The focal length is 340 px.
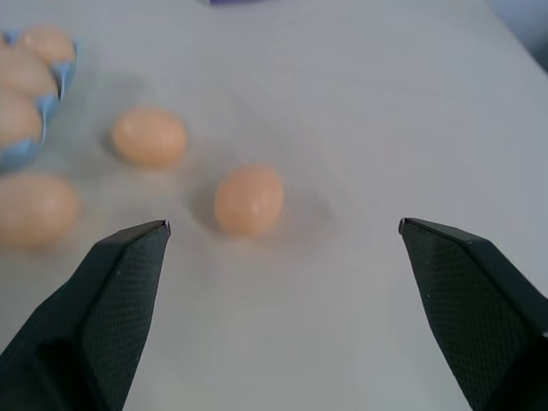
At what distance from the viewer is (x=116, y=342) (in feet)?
0.218

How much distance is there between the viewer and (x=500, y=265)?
67 mm

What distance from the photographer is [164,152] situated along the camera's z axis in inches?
8.59

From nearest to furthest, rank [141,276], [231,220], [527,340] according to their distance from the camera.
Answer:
[527,340] → [141,276] → [231,220]

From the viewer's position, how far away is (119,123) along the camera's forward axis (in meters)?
0.220

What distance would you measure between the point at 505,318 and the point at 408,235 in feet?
0.136

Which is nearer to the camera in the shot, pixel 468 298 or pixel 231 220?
pixel 468 298

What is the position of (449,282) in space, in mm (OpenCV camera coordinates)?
(41, 18, 77)

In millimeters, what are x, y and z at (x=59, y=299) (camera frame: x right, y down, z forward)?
(-38, 17, 60)

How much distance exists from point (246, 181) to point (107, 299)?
0.144 metres

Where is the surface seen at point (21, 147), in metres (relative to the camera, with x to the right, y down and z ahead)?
(-0.145, -0.034, 0.195)

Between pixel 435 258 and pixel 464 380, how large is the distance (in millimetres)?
27

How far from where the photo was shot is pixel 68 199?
18.3 centimetres

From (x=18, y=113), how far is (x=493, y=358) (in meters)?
0.241

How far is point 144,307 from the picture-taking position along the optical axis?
82mm

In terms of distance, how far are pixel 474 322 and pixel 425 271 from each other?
2.2cm

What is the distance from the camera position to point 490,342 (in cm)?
6.4

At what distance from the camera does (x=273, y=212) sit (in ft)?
0.646

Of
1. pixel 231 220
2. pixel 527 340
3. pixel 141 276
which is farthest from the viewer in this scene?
pixel 231 220

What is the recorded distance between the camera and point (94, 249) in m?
0.073

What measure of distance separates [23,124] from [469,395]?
237 mm

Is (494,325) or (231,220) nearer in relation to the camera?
(494,325)

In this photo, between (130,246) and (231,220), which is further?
(231,220)
